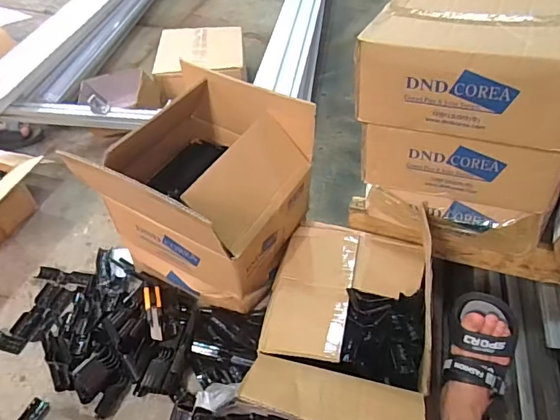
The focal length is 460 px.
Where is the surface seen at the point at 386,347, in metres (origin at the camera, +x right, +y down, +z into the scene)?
(0.182, 0.236, 0.774)

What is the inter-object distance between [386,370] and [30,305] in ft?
2.479

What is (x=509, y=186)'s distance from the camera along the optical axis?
2.342ft

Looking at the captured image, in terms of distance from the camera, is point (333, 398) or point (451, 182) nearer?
point (333, 398)

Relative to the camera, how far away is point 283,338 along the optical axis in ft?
2.549

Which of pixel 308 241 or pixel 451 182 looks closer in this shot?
pixel 451 182

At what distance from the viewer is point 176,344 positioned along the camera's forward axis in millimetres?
877

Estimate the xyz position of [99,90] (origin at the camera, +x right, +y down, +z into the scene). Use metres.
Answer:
(-0.545, -0.361, 1.415)

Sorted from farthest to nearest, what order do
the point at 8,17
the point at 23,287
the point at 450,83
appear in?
1. the point at 8,17
2. the point at 23,287
3. the point at 450,83

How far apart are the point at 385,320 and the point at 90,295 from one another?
24.47 inches

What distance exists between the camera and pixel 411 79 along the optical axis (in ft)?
2.172

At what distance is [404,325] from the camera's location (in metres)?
0.795

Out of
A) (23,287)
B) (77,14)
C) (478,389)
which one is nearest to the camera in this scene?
(478,389)

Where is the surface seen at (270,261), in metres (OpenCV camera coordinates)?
(-0.019, 0.104, 0.912)

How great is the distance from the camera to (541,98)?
0.598m

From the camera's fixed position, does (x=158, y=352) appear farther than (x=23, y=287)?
No

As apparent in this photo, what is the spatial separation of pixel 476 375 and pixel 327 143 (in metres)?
0.820

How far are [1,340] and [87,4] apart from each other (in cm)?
117.3

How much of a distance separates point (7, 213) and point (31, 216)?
0.093 meters

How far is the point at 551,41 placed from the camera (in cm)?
59.7

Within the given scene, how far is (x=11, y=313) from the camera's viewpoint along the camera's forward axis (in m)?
0.984

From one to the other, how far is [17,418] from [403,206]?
31.49 inches

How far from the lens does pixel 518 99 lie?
615 mm
